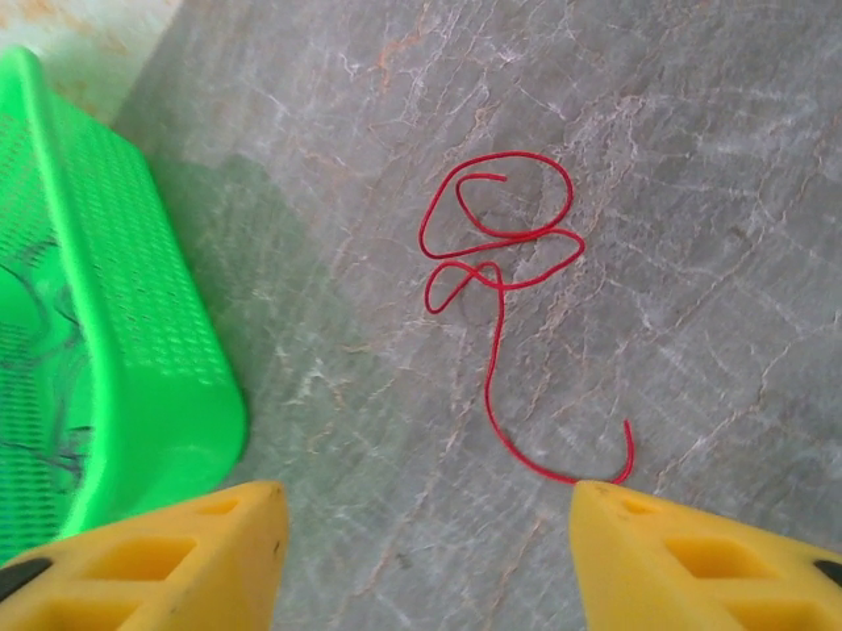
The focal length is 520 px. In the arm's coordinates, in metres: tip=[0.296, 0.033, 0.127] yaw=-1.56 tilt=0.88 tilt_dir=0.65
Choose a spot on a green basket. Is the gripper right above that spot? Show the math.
Green basket: at (124, 414)
Spot straight below the gripper: (612, 464)
Offset right in the picture ≈ -0.160 m
Offset up in the picture ≈ 0.017 m
Picture right, in the arm's axes = (cos(yaw), sin(yaw)) = (cos(-1.56), sin(-1.56)) = (0.011, -1.000)
Picture up, in the arm's axes = (-sin(yaw), cos(yaw)) = (1.000, 0.011)
Move = offset right · picture right + offset up · picture up = -0.160 · (0.011, -1.000) + 0.017 · (1.000, 0.011) = (0.015, 0.160) m
Goal = tip + move = (0.296, 0.033) + (0.015, 0.160) = (0.311, 0.193) m
Distance to move = √(0.015² + 0.160²) = 0.161 m
Lined up (within 0.02 m)? 0.161 ≥ 0.02, so no
